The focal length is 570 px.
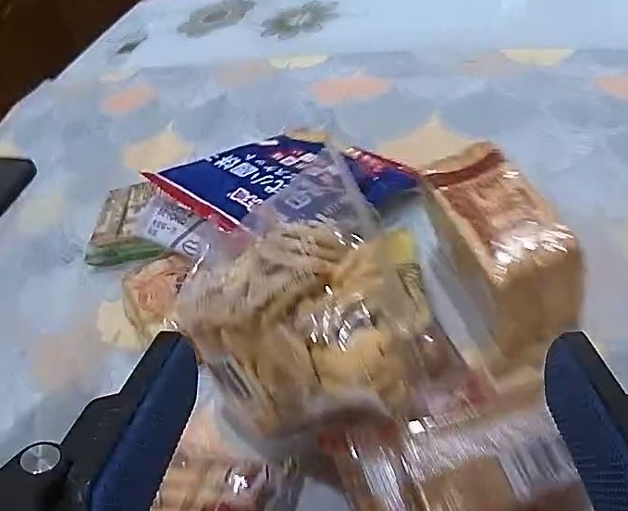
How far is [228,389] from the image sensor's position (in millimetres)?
190

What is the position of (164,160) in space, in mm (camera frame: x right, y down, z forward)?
(-96, -58, 350)

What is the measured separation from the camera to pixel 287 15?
0.48m

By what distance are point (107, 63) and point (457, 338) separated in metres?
0.46

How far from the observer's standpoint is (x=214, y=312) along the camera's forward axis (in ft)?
0.59

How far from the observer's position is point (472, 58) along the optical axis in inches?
13.11

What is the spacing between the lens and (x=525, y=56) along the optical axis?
1.054 feet

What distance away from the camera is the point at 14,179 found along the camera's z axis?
1.252 ft

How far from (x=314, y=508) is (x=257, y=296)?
0.266ft

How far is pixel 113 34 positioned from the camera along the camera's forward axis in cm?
57.4

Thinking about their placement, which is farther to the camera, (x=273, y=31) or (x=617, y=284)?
(x=273, y=31)

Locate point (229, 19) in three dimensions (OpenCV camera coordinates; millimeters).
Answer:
(-84, -222, 508)

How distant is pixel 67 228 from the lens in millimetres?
341

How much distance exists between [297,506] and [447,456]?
68mm

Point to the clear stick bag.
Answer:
(304, 315)

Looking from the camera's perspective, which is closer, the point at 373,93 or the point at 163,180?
the point at 163,180

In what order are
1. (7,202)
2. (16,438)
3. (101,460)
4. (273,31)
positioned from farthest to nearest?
(273,31) > (7,202) > (16,438) > (101,460)

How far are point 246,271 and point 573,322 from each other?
4.73 inches
